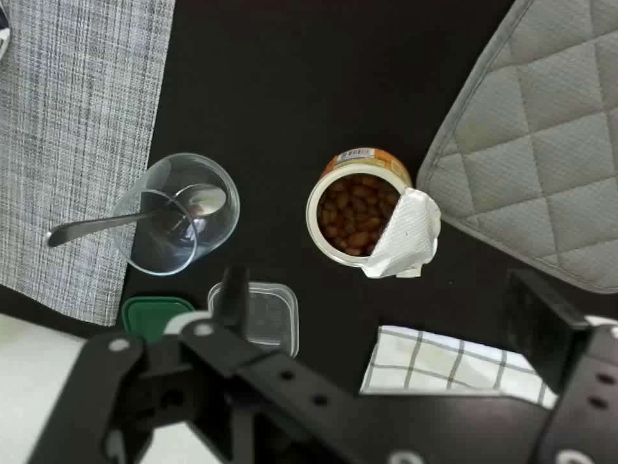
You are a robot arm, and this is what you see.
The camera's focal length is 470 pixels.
I'd like to know which is nearer the camera: the point at x=524, y=102 or the point at x=76, y=394.
=> the point at x=76, y=394
Is distance camera to the point at x=228, y=48 smaller than 0.3 meters?
=> no
How far does the camera sit from the point at x=399, y=399?
=> 0.094 meters
How far is it from the point at x=552, y=49 over to the point at x=76, y=394?
=> 0.387 meters
